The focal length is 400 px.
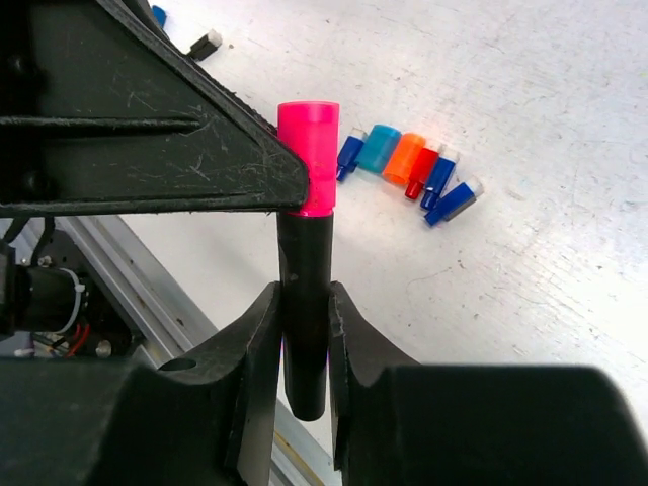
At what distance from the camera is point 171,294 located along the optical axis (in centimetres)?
36.6

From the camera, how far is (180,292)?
0.361 m

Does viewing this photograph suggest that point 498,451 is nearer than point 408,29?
Yes

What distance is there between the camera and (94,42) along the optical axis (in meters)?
0.104

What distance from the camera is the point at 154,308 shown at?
374 mm

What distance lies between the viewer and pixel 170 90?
0.348 ft

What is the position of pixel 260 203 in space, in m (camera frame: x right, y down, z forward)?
(-0.018, -0.013, 0.110)

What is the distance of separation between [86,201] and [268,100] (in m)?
0.275

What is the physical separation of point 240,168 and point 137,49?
41 millimetres

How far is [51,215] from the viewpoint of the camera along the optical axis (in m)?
0.101

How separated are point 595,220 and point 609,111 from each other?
66 millimetres

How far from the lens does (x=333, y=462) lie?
0.233 ft

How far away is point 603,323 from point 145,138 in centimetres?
23.7

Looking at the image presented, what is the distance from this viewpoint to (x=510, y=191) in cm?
24.7

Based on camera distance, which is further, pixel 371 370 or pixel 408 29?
pixel 408 29

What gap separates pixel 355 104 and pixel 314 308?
0.734 ft

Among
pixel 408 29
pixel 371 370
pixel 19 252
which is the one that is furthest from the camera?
pixel 19 252

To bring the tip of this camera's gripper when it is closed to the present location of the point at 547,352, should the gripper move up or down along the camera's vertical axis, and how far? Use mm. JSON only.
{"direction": "down", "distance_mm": 42}

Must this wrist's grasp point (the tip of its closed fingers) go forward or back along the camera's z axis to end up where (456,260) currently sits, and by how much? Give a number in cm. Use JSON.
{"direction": "forward", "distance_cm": 10.4}

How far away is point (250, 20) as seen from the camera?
0.381m

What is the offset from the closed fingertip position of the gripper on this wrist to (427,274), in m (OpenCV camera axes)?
(0.074, 0.000, 0.111)

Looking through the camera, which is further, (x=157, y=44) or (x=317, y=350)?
(x=317, y=350)

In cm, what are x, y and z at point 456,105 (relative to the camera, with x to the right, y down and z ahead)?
(9.1, -9.9, 27.3)

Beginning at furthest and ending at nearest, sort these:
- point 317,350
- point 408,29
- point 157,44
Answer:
point 408,29 > point 317,350 > point 157,44

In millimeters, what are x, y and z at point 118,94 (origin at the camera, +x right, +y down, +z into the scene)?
(-55, -42, 106)

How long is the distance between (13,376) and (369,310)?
0.249 meters

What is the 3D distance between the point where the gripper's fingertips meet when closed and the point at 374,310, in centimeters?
13.1
